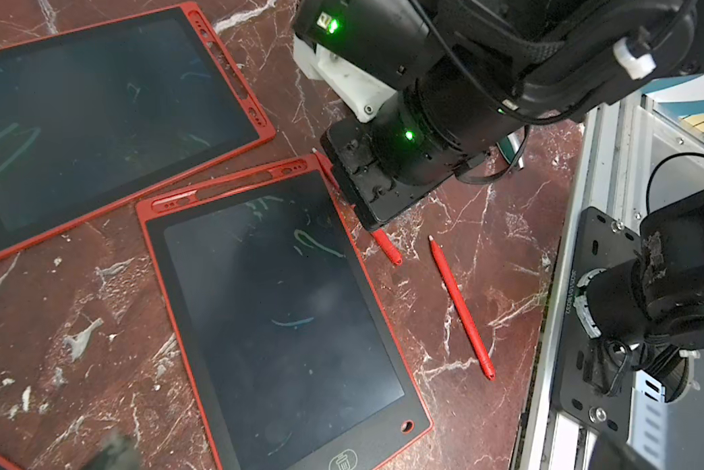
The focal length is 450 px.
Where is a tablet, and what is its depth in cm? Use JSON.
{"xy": [43, 131], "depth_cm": 32.3}
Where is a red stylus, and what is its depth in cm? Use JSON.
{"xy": [443, 266], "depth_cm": 39.1}
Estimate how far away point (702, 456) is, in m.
0.401
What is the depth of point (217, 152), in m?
0.362
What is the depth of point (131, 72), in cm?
36.5
